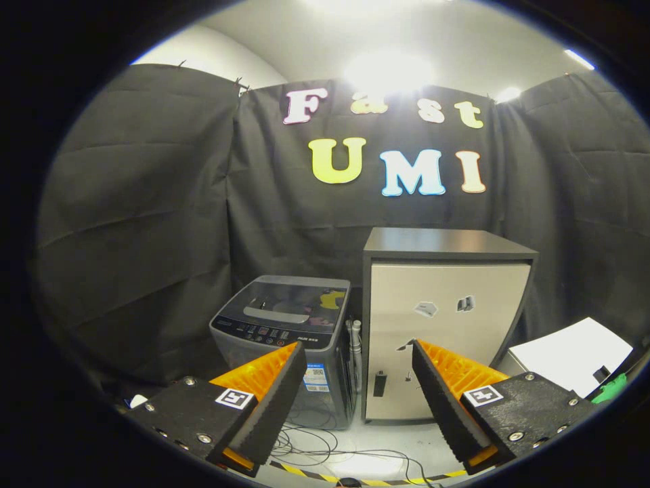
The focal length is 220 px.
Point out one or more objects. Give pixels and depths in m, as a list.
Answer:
- cabinet (445,318): 0.406 m
- washing machine (282,325): 0.523 m

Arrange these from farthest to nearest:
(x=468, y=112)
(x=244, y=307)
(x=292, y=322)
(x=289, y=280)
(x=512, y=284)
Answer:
(x=468, y=112) > (x=289, y=280) > (x=244, y=307) > (x=292, y=322) > (x=512, y=284)

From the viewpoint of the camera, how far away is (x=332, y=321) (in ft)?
1.736

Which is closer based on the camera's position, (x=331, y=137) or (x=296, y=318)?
(x=296, y=318)

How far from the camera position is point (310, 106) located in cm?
109.1

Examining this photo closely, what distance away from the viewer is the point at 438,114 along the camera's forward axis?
1029 millimetres

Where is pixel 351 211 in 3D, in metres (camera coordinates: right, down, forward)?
(0.142, -0.206, 1.192)

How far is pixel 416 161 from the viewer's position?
1087mm

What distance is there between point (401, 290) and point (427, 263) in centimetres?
8.1

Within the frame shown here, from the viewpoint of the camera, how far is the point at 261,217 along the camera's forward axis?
1.168m

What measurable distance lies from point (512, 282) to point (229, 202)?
4.072 feet

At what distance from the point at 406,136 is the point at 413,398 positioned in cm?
143.1

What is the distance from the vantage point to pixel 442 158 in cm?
105.1

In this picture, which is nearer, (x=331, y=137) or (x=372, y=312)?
(x=372, y=312)

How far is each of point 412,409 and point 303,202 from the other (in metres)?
1.210

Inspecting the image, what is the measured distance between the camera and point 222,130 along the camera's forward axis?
953 millimetres

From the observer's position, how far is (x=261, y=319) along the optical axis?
55.1 cm

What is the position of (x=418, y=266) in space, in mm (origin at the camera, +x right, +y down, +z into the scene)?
(177, 49, 396)
